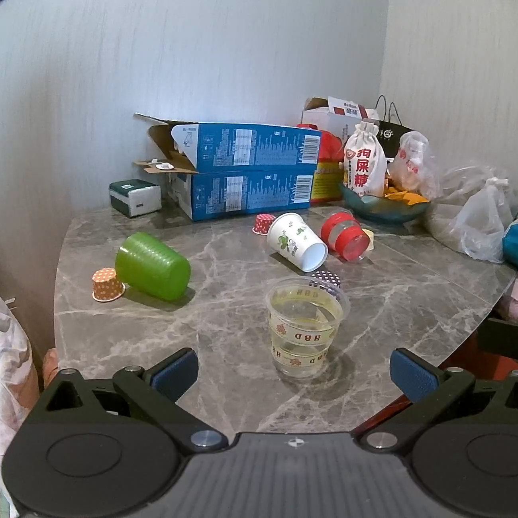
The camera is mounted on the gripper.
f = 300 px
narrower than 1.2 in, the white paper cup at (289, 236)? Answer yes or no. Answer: No
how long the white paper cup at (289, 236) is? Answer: Approx. 3.8 in
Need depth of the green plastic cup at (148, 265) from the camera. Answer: Approx. 12.5 in
